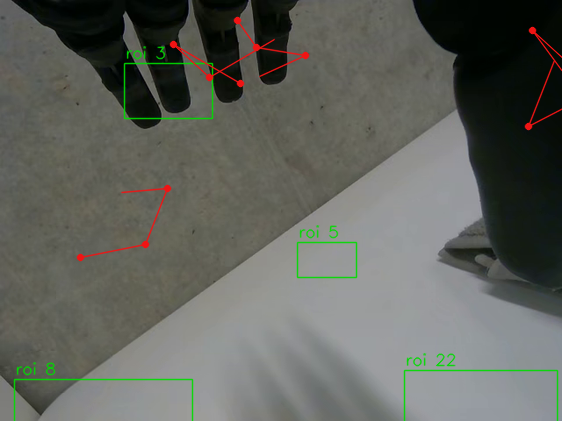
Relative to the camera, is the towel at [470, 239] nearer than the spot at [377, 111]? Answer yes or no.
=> Yes
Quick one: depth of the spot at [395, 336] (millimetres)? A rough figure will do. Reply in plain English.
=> Depth: 270 millimetres.
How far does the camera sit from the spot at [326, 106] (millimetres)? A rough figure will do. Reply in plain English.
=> Approximately 697 millimetres.
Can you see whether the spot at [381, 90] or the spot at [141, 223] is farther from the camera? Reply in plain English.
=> The spot at [381, 90] is more distant.
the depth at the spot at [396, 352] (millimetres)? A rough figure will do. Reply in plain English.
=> Roughly 255 millimetres from the viewpoint.
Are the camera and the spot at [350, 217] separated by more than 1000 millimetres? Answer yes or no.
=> No
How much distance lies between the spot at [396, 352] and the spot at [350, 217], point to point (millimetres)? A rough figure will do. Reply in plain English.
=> Straight line: 317 millimetres.
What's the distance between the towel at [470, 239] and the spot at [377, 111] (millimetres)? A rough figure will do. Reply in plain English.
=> I get 517 millimetres.
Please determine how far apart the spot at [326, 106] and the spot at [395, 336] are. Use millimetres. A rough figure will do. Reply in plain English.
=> Roughly 530 millimetres in a straight line.
